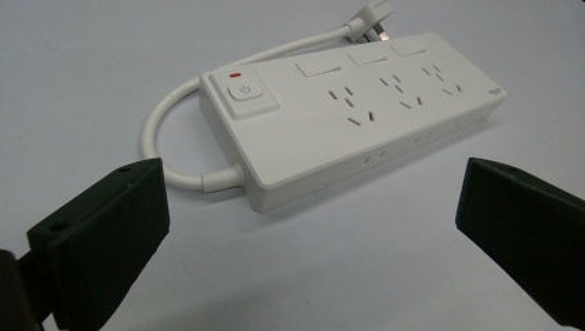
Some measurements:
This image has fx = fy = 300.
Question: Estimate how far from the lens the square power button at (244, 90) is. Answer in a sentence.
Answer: The square power button at (244, 90) appears at a camera distance of 170 mm.

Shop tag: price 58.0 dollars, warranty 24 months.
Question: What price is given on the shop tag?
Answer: The price on the tag is 58.0 dollars.

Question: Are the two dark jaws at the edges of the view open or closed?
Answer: Open

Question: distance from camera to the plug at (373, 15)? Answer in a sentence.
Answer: Measured from the camera, the plug at (373, 15) is 245 mm away.

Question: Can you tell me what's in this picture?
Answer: A white power strip with a curled cord lies on a pale surface, with two dark gripper jaws at the edges of the view.

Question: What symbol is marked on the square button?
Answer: Power

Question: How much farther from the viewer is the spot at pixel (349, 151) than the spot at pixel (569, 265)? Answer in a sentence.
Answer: Subtracting the depth of the spot at pixel (569, 265) from that of the spot at pixel (349, 151) gives 99 mm.

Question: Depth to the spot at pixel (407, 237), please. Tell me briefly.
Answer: The spot at pixel (407, 237) sits 169 mm from the camera.

